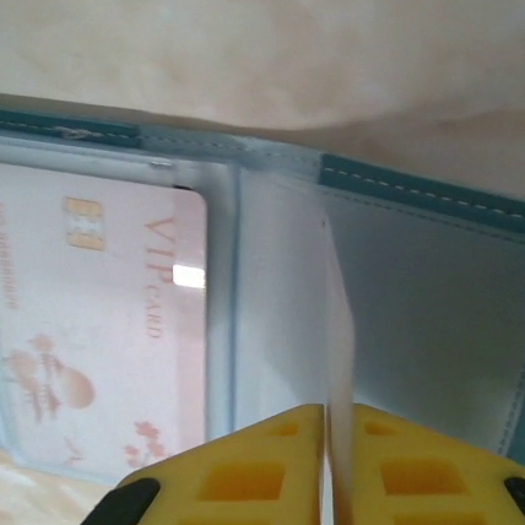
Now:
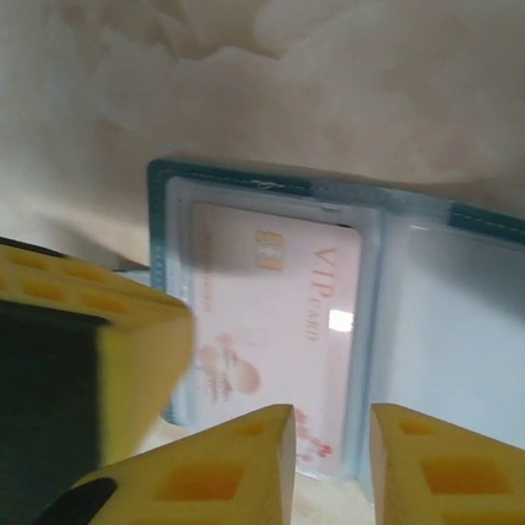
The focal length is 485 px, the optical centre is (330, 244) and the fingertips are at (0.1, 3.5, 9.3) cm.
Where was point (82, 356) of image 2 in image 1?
out of view
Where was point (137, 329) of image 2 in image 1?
out of view
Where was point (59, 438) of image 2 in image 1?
out of view
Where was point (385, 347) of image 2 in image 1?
[251, 340]
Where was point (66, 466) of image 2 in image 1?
out of view
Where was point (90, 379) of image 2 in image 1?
out of view
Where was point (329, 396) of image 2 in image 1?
[184, 404]
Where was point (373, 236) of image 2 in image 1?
[225, 200]
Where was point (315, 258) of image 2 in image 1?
[148, 232]
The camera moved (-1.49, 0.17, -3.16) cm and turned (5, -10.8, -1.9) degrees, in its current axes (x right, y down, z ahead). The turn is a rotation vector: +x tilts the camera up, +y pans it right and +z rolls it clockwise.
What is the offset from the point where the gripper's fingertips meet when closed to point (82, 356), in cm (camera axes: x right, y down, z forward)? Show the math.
Same point in image 1: out of view, so can't triangulate
Depth by eye: about 8.8 cm
Right of the camera = (x - centre x) * depth / focal length = (82 - 330) * 8.8 / 485 = -4.5 cm
Down from the camera = (y - centre y) * depth / focal length = (356 - 244) * 8.8 / 485 = 2.0 cm
From the fingertips = (right, down, depth) - fingertips = (-4.5, 2.0, 8.8) - (0.1, 3.5, 9.3) = (-4.6, -1.5, -0.5) cm
Between the fingers? maybe
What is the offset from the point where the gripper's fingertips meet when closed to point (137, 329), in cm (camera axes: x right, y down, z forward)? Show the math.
Same point in image 1: out of view, so can't triangulate
Depth by eye: about 9.7 cm
Right of the camera = (x - centre x) * depth / focal length = (137 - 330) * 9.7 / 485 = -3.9 cm
Down from the camera = (y - centre y) * depth / focal length = (329 - 244) * 9.7 / 485 = 1.7 cm
From the fingertips = (right, down, depth) - fingertips = (-3.9, 1.7, 9.7) - (0.1, 3.5, 9.3) = (-4.0, -1.8, 0.4) cm
Between the fingers? maybe
